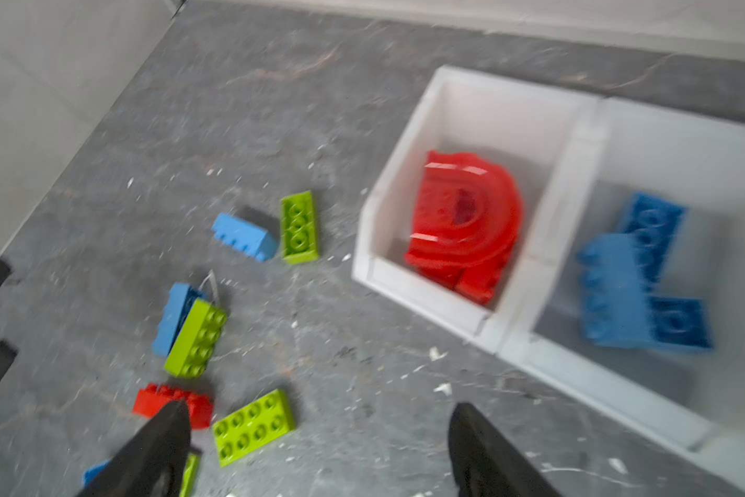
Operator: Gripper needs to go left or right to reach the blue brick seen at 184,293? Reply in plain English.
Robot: With the gripper as reference, the blue brick seen at 184,293 sits to the left.
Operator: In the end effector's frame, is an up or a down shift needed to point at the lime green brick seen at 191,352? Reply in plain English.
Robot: In the tool frame, pointing straight at the lime green brick seen at 191,352 requires the gripper to move down.
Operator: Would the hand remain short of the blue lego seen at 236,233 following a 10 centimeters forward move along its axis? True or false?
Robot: True.
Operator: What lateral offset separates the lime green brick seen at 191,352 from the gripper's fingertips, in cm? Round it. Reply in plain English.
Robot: Centering the tool tip on the lime green brick seen at 191,352 calls for a sideways translation of 12 centimeters to the left.
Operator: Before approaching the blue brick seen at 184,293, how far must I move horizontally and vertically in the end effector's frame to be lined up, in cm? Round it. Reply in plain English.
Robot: In the gripper's own frame, pointing the fingers straight at the blue brick seen at 184,293 calls for a shift of 13 centimeters to the left and 13 centimeters down.
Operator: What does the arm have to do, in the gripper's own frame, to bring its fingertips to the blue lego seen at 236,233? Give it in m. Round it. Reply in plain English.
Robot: The hand-frame displacement from the fingertips to the blue lego seen at 236,233 is 0.08 meters to the left, 0.09 meters down and 0.25 meters forward.
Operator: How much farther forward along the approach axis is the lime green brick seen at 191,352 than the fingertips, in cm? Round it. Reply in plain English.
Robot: The forward offset of the lime green brick seen at 191,352 from the gripper's fingertips along the approach axis is 18 centimeters.
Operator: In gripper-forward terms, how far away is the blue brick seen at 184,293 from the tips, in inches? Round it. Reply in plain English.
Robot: Ignoring sideways offset, the blue brick seen at 184,293 is ahead of the fingertips along the approach axis by 9 inches.
